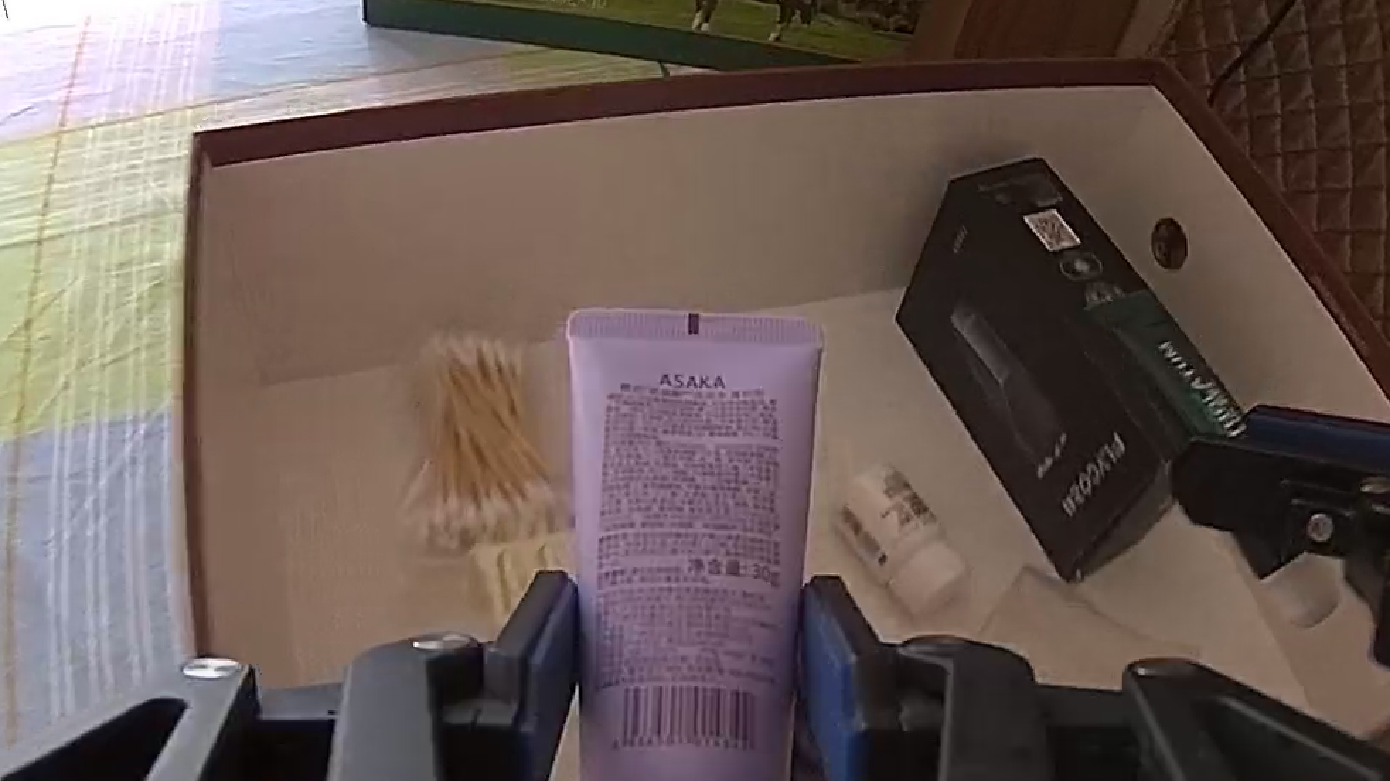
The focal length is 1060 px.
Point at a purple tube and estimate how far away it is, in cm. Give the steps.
Position in the image: (695, 415)
Opposite edges: (581, 599), (797, 599)
Apparent size = 797 - 581 = 216 px
Physical size ≈ 2.9 cm
Distance from the camera = focal length * physical size / apparent size = 1060 * 2.9 / 216 = 14.2 cm
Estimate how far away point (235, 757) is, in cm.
8.2
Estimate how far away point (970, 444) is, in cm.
39.1
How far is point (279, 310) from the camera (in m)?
0.333
